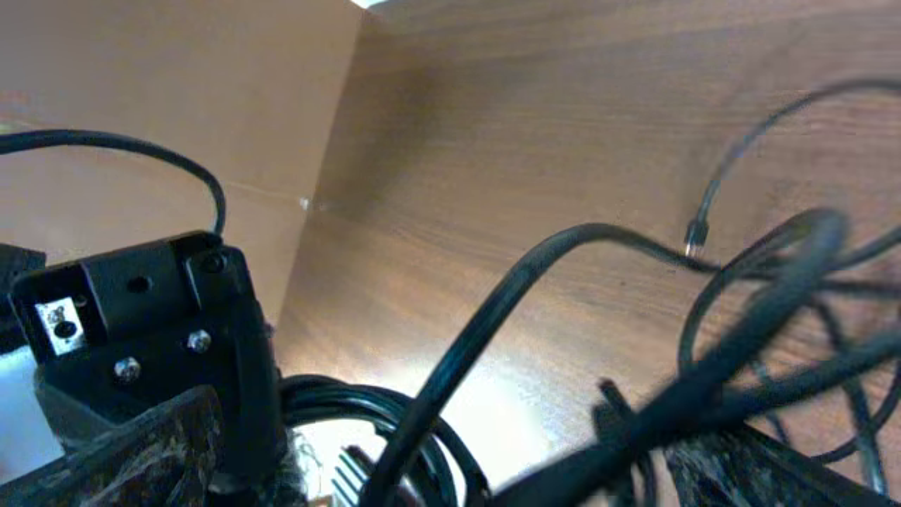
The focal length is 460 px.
> Checking: how far is the small plug from my camera right now?
Maybe 39.2 centimetres.
> how much do we shift the wrist sideways to center the fingers on the small plug
I'd say 21.3 centimetres right.
